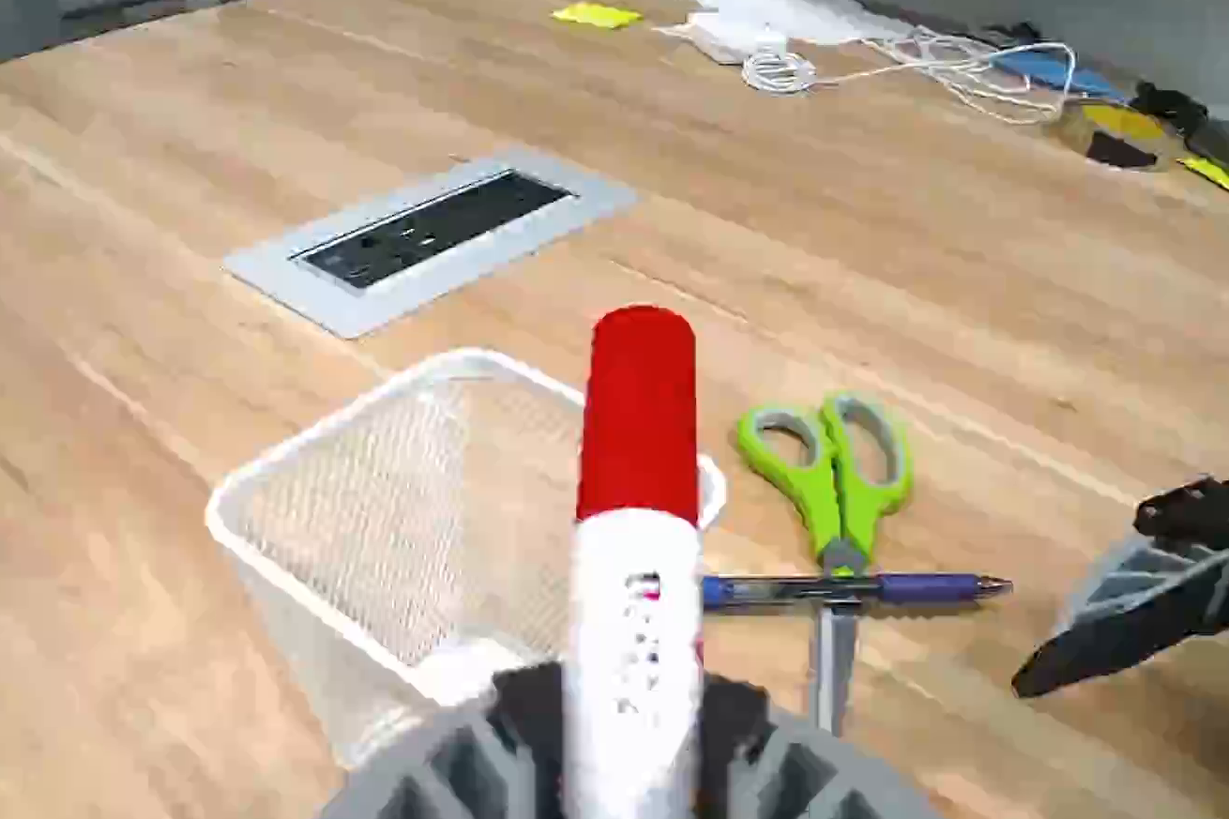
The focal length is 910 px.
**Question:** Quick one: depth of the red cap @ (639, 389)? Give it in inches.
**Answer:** 5.0in

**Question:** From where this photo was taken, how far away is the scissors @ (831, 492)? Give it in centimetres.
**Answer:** 38.1cm

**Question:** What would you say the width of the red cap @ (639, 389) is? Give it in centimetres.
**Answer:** 1.6cm

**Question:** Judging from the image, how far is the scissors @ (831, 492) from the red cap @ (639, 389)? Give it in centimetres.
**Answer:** 26.7cm

